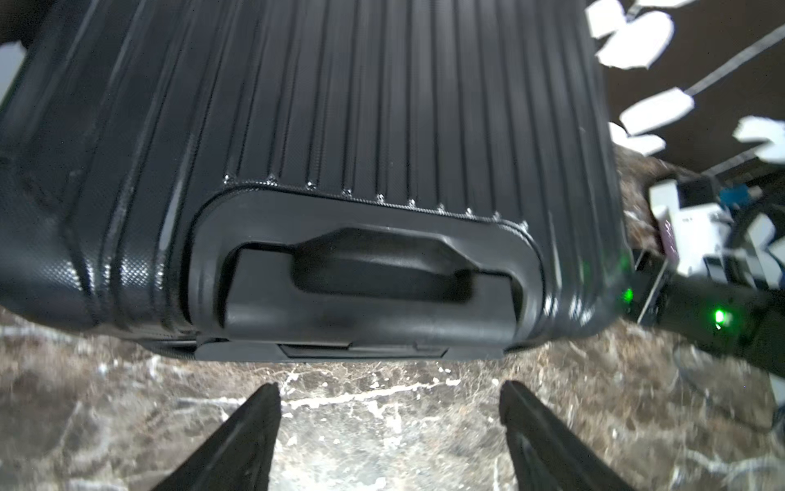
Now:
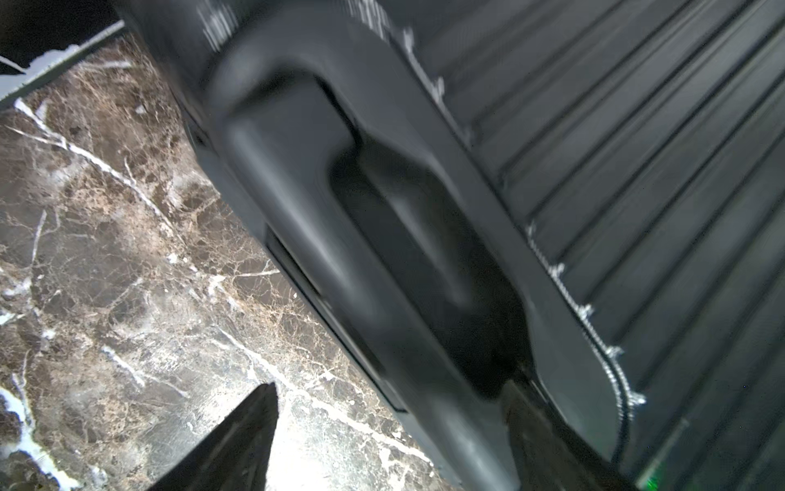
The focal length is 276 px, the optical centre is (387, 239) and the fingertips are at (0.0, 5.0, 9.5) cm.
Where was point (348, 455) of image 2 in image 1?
[344, 426]
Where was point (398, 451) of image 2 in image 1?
[383, 397]
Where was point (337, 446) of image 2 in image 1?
[330, 426]
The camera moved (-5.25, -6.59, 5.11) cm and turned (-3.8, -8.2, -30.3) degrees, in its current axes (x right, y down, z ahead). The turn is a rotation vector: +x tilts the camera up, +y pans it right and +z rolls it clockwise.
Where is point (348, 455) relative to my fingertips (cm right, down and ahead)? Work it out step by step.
In image 1: (344, 426)
Lens distortion: small
Without the rotation = (344, 426) rotated by (3.8, 8.2, 30.3) degrees = (305, 362)
Disparity in y = 362 - 455 = -93 px
Pixels from centre = 362 - 239 = 123 px
Depth = (focal length * move down - pixels from centre * move ahead) / disparity = (276 * (-6.59) - 123 * 5.11) / (-93) = (-1818.84 - 628.53) / (-93) = -2447.37 / (-93) = 26.3 cm
Right of the camera ~ -3.6 cm
Down from the camera ~ 19.4 cm
Offset = (right, down, depth) - fingertips = (-3.6, 19.4, 26.3) - (0.0, 5.0, 9.5) = (-3.6, 14.4, 16.8) cm
Would closing now pinch that exact spot? no
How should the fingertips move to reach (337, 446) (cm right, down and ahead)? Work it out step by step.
In image 1: (330, 426)
Lens distortion: small
Without the rotation = (330, 426) rotated by (3.8, 8.2, 30.3) degrees = (295, 355)
Disparity in y = 355 - 446 = -91 px
Pixels from centre = 355 - 239 = 116 px
Depth = (focal length * move down - pixels from centre * move ahead) / disparity = (276 * (-6.59) - 116 * 5.11) / (-91) = (-1818.84 - 592.76) / (-91) = -2411.6 / (-91) = 26.5 cm
Right of the camera ~ -4.7 cm
Down from the camera ~ 18.7 cm
Offset = (right, down, depth) - fingertips = (-4.7, 18.7, 26.5) - (0.0, 5.0, 9.5) = (-4.7, 13.7, 17.0) cm
Would closing now pinch that exact spot? no
